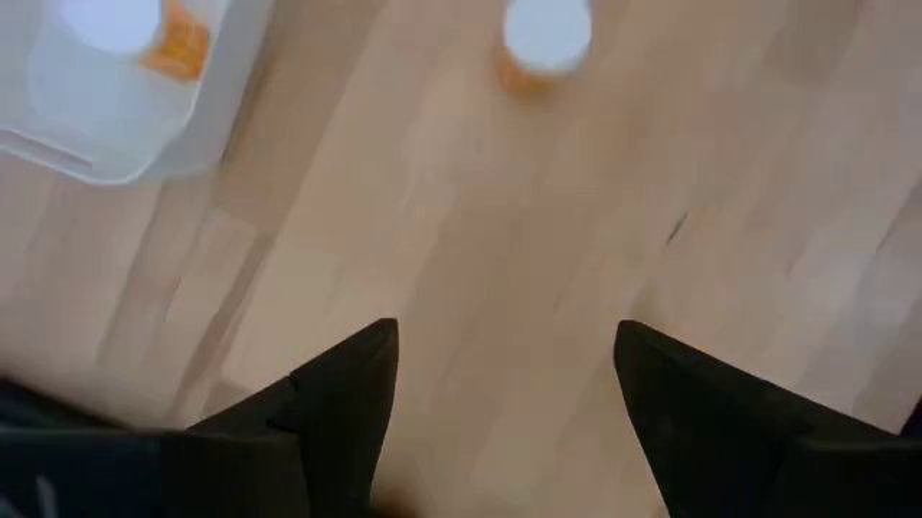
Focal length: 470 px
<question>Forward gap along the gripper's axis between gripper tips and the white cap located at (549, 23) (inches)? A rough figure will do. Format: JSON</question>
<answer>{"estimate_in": 7}</answer>
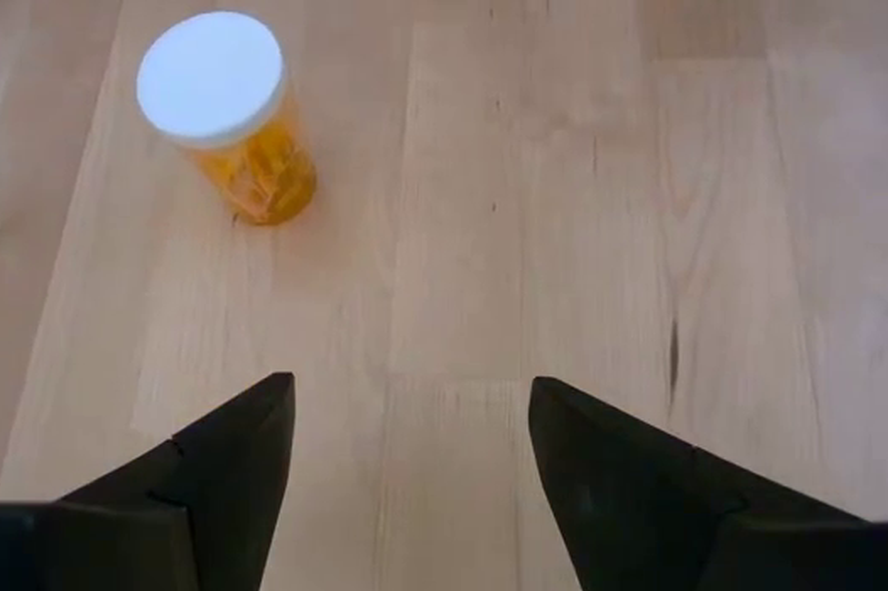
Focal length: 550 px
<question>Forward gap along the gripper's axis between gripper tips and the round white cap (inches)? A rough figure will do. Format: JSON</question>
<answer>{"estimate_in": 3}</answer>
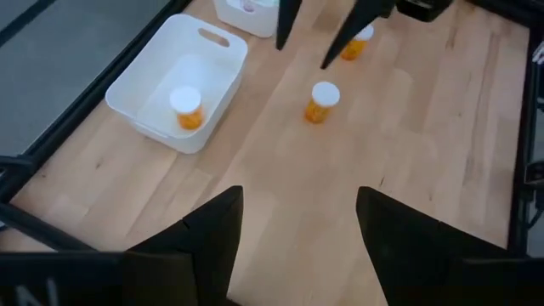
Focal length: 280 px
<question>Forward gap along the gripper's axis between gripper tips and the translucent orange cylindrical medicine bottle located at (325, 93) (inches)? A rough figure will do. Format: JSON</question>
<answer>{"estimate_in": 14}</answer>
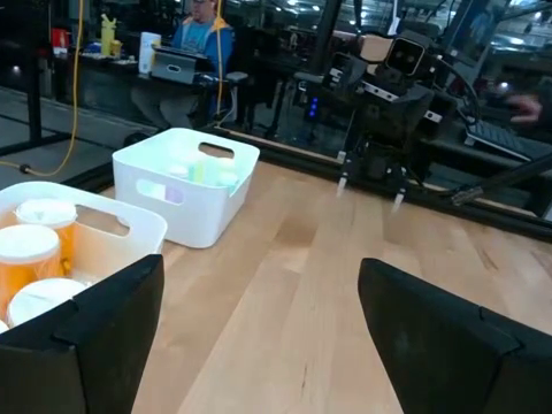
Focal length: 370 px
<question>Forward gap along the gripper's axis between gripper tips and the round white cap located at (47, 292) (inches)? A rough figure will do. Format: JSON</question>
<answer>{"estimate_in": 3}</answer>
